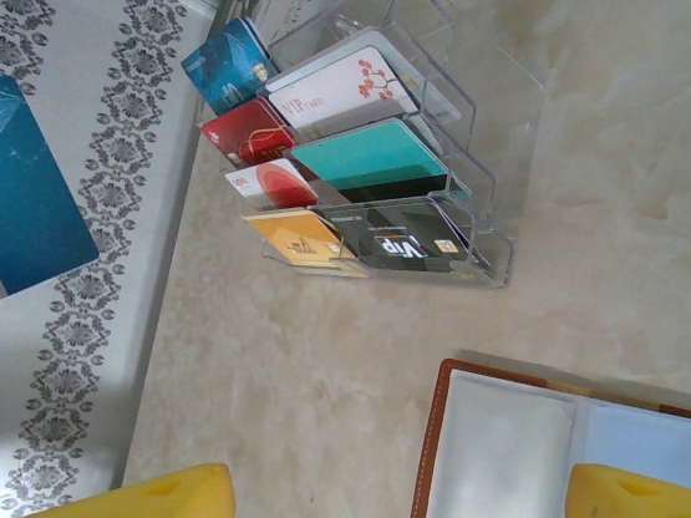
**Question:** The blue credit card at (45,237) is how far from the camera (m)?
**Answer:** 0.192

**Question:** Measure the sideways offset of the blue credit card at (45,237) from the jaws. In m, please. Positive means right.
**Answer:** -0.140

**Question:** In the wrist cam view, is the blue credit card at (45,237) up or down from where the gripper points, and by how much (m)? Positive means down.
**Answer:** -0.013

